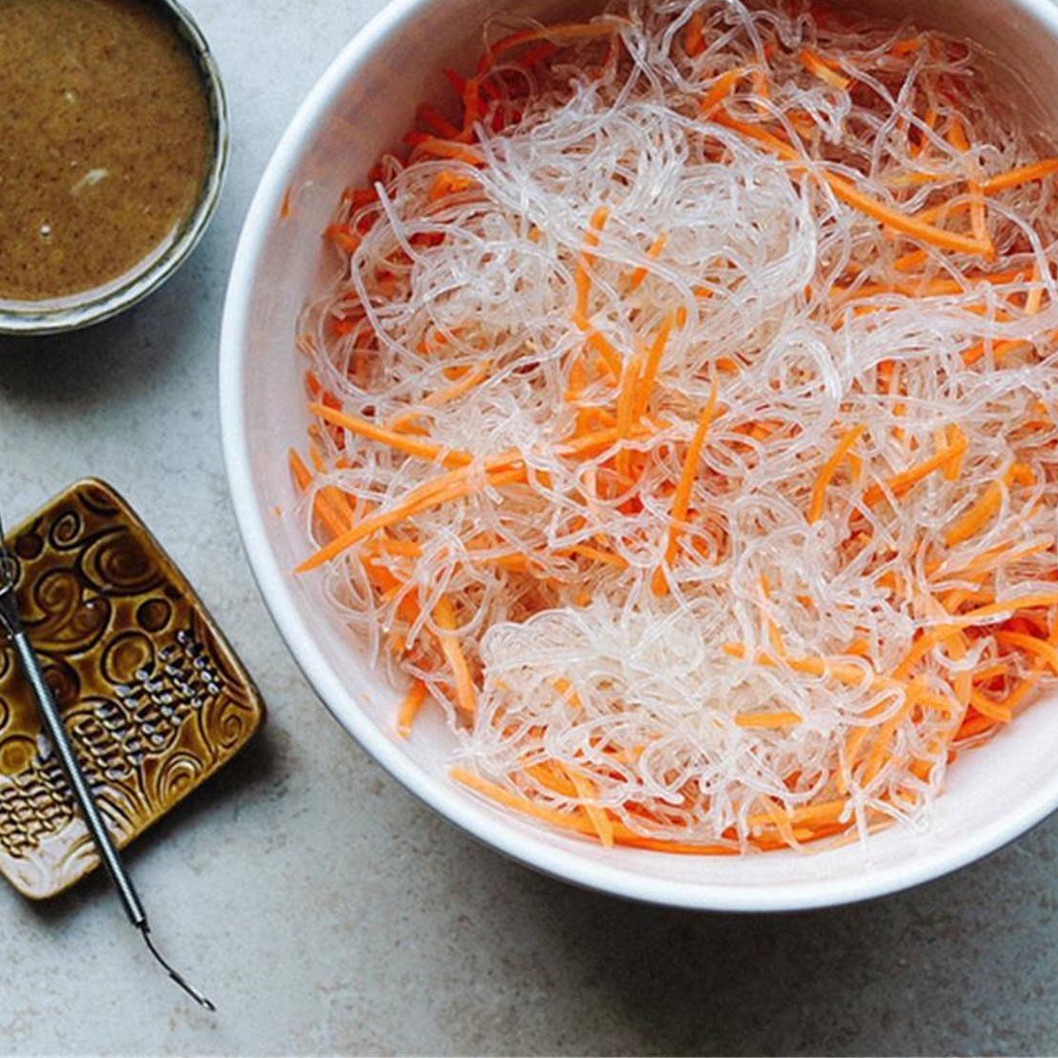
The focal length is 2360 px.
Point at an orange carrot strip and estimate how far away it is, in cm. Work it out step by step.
Position in the image: (859, 197)
Endpoints: (713, 116), (992, 254)
Span in the image = √((992 - 713)² + (254 - 116)²) = 311 px
True span ≈ 7.0 cm
Distance from the camera = focal length · true span / span in the image = 2360 · 7.0 / 311 = 53.1 cm
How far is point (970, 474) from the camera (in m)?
0.54
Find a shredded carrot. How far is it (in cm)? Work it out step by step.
Position in the image: (685, 485)
Endpoints: (658, 591), (715, 375)
Span in the image = √((715 - 658)² + (591 - 375)²) = 223 px
True span ≈ 5.0 cm
Distance from the camera = focal length · true span / span in the image = 2360 · 5.0 / 223 = 52.9 cm
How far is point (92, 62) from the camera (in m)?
0.61
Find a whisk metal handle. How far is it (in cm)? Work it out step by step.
Position in the image: (90, 801)
Endpoints: (1, 618), (208, 1008)
Span in the image = √((208 - 1)² + (1008 - 618)²) = 442 px
True span ≈ 11.3 cm
Distance from the camera = focal length · true span / span in the image = 2360 · 11.3 / 442 = 60.3 cm
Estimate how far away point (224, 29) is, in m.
0.63
